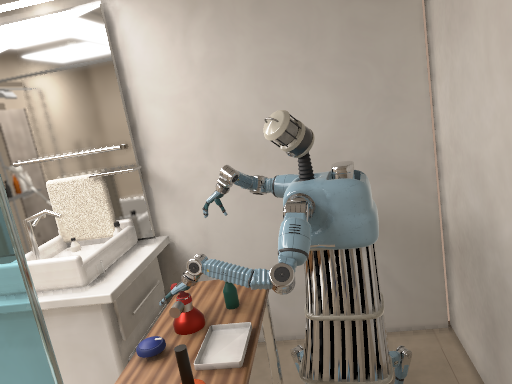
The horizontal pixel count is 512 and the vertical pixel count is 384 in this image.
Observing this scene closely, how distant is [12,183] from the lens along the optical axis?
280.7cm

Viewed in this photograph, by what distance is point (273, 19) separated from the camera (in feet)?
7.910

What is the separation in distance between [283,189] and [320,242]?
418mm

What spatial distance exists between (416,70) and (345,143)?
0.552 meters

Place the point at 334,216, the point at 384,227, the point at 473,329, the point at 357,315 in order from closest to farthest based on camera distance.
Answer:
the point at 334,216
the point at 357,315
the point at 473,329
the point at 384,227

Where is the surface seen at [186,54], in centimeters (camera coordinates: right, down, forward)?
(-41.0, -81.0, 252.0)

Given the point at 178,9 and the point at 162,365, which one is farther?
the point at 178,9

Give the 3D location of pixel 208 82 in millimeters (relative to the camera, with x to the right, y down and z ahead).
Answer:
(-282, -651, 2541)

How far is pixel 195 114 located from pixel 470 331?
1975 millimetres

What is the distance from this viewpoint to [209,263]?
1.573 m

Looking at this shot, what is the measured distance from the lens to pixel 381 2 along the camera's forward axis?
2.319m

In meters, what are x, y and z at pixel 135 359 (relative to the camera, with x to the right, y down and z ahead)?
(-0.427, 0.593, 1.515)

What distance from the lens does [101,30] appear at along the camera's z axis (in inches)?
98.33

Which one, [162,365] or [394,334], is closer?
[162,365]

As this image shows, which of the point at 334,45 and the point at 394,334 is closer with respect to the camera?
the point at 334,45

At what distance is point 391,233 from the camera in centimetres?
260.8

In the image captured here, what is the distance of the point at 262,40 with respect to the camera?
244.5 cm

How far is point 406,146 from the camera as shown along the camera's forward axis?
2.477 metres

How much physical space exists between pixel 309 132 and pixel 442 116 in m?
0.935

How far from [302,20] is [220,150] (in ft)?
2.899

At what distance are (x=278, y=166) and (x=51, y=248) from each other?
1488mm

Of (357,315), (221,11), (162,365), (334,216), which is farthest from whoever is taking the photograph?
(221,11)

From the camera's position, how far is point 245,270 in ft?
5.099
